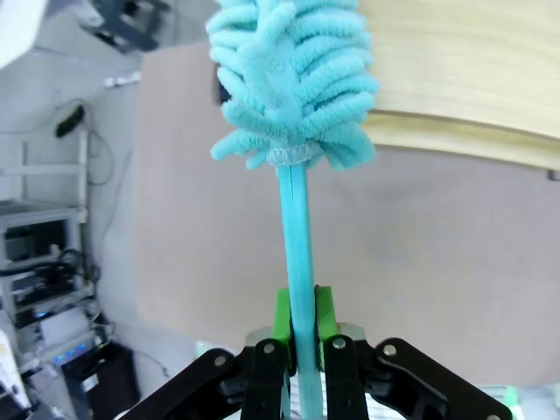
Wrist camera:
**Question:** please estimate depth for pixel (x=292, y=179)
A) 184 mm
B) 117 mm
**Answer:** B) 117 mm

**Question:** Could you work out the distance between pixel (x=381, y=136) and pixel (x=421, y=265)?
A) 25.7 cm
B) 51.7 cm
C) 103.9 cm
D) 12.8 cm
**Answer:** A) 25.7 cm

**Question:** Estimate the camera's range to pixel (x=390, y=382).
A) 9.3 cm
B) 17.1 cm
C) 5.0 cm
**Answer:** A) 9.3 cm

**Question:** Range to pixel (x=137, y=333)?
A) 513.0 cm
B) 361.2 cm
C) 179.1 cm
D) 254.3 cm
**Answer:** C) 179.1 cm

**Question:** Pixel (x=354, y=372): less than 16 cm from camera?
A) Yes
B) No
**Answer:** A) Yes

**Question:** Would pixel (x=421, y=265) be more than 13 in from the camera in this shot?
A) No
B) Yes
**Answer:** B) Yes

